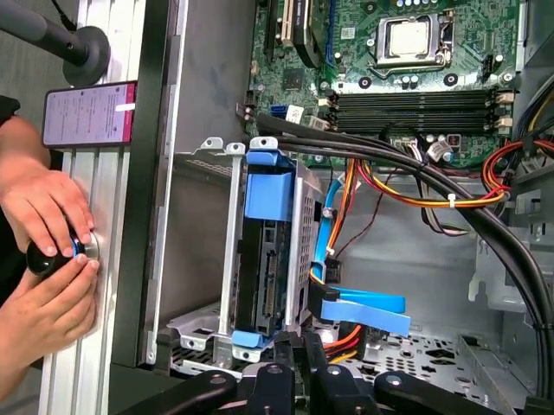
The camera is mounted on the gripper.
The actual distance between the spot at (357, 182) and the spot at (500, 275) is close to 12.3 centimetres.
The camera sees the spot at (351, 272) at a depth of 33.6 centimetres.
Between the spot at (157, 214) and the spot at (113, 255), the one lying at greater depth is the spot at (113, 255).
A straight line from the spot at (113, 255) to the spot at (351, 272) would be 29.2 centimetres long.
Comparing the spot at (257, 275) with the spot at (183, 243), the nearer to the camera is the spot at (257, 275).
